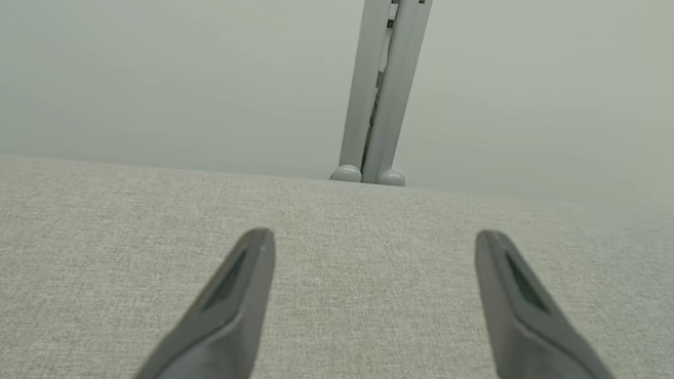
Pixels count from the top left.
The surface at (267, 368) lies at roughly 8 inches from the camera.
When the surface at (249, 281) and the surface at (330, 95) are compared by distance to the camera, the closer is the surface at (249, 281).
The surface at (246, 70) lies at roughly 24 inches from the camera.
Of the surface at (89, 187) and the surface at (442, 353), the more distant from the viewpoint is the surface at (89, 187).
